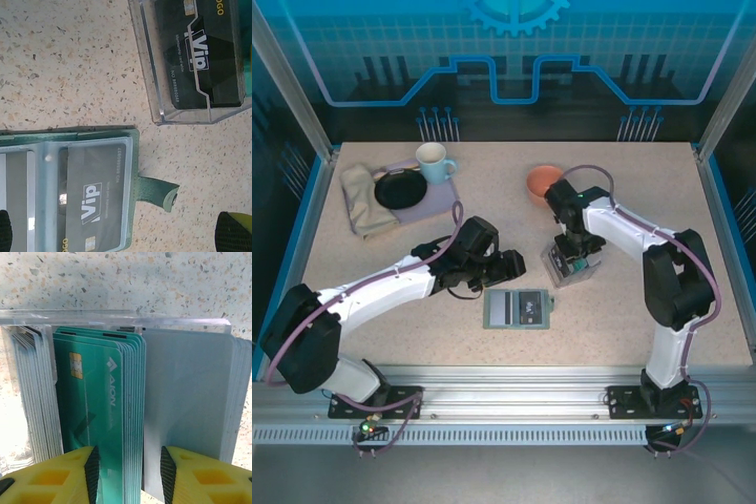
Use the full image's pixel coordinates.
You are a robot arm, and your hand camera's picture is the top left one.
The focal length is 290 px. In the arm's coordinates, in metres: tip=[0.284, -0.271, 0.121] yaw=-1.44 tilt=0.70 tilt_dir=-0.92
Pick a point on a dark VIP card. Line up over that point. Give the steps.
Dark VIP card: at (93, 202)
Going straight down, the gripper lands at: (17, 157)
Offset right in the image ~ 0.053 m
Offset up in the image ~ -0.041 m
Image right, in the arm's axes = (cos(yaw), sin(yaw)) = (cos(-1.44), sin(-1.44)) = (0.130, -0.991)
Image up, in the arm's axes = (-sin(yaw), cos(yaw)) = (0.991, 0.130)
Move = offset right * image right + offset up * image up = 0.053 * (0.130, -0.991) + (-0.041) * (0.991, 0.130) = (-0.034, -0.058) m
New position = tip + move = (0.284, -0.271) + (-0.034, -0.058) = (0.250, -0.329) m
Distance to move = sqrt((-0.034)**2 + (-0.058)**2) = 0.067 m
Lined up to begin with (within 0.02 m)? 0.067 >= 0.02, so no
